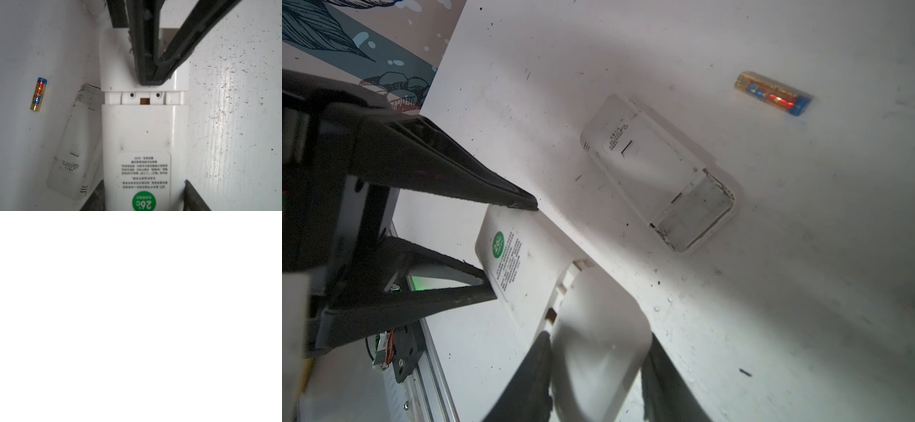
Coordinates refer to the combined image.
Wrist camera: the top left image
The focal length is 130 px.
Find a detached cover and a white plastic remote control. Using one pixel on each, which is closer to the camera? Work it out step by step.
Detached cover: pixel (74, 151), depth: about 15.6 cm
White plastic remote control: pixel (144, 129), depth: about 7.7 cm
Compare the depths: 7.7 < 15.6
Closer to the camera: white plastic remote control
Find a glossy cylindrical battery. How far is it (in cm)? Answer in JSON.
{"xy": [38, 94], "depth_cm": 17.4}
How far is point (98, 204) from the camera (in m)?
0.074
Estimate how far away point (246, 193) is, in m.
0.153
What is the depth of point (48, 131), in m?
0.177
